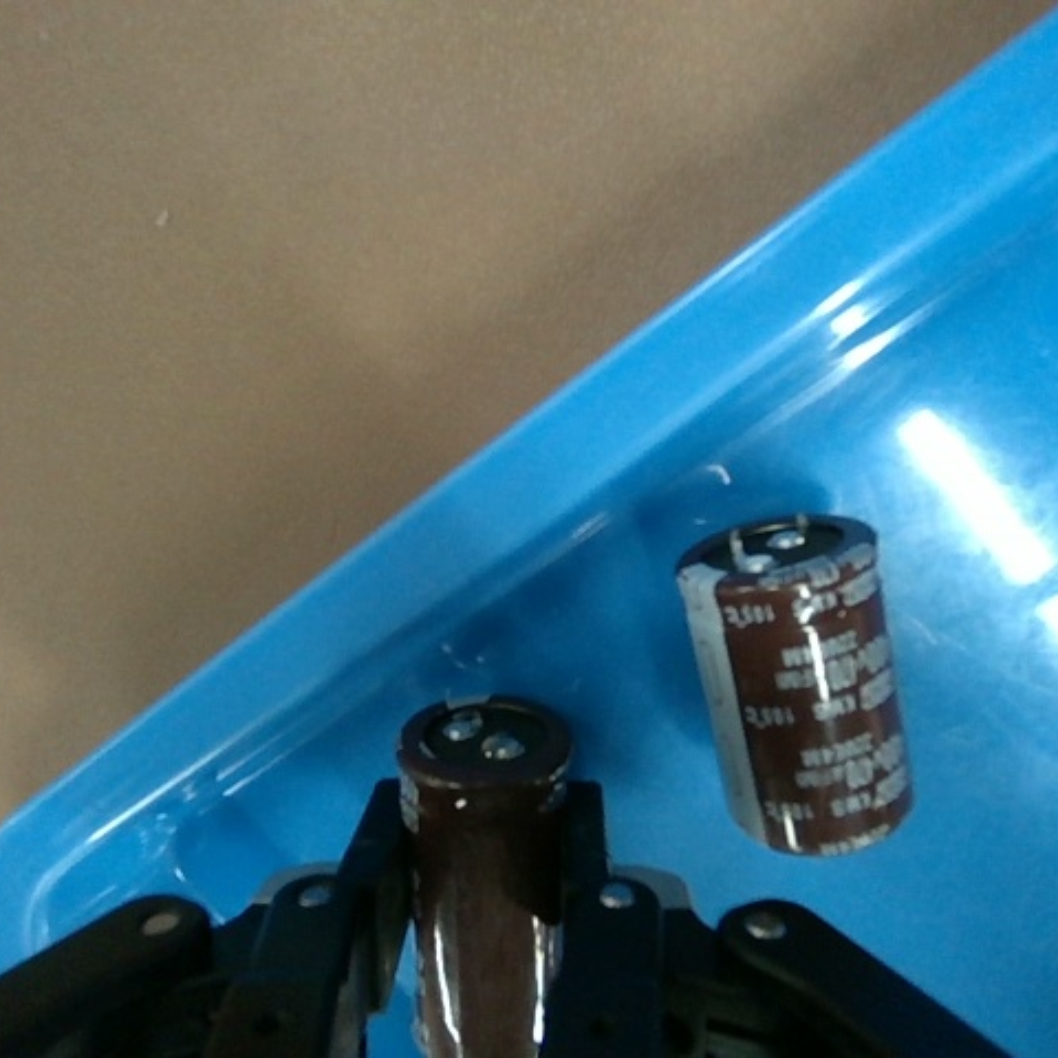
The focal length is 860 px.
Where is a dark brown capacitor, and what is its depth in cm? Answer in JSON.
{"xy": [781, 594], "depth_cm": 11.5}
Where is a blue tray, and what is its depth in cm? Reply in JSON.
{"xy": [970, 353], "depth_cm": 12.9}
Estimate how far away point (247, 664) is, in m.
0.127
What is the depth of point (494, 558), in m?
0.117
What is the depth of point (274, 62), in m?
0.133
